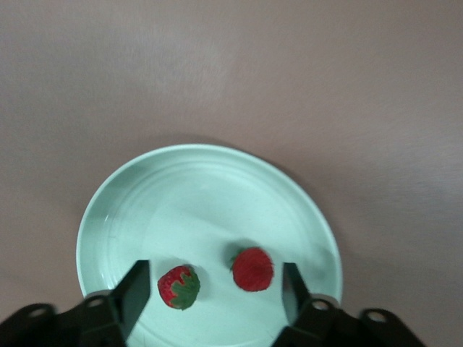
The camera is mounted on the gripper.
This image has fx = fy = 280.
The gripper tips — how far from the strawberry seen at (x=179, y=285)? Tell me briefly.
My estimate: 2.1 inches.
Figure out the three-component gripper-frame offset to the pale mint-green plate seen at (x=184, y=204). Answer in a sentence.
1.1 inches to the left, 1.4 inches up and 2.3 inches forward to get there.
